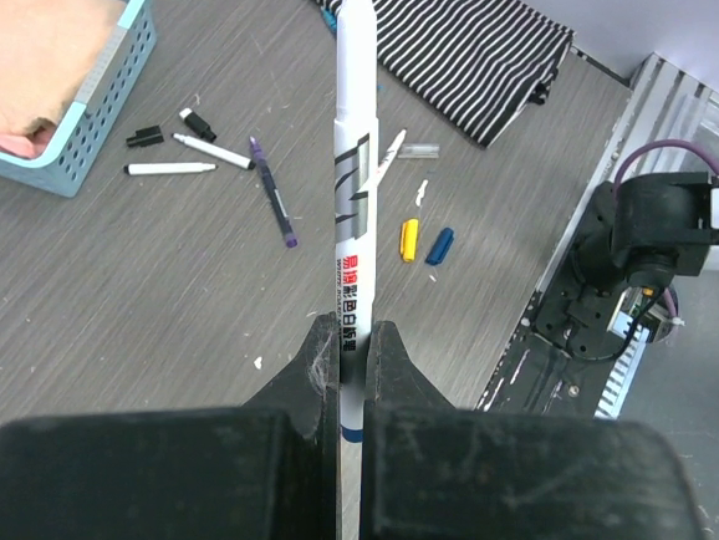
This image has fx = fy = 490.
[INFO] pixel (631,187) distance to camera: 0.401 metres
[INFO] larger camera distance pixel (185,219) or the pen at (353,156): pixel (185,219)
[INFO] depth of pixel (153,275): 0.435 metres
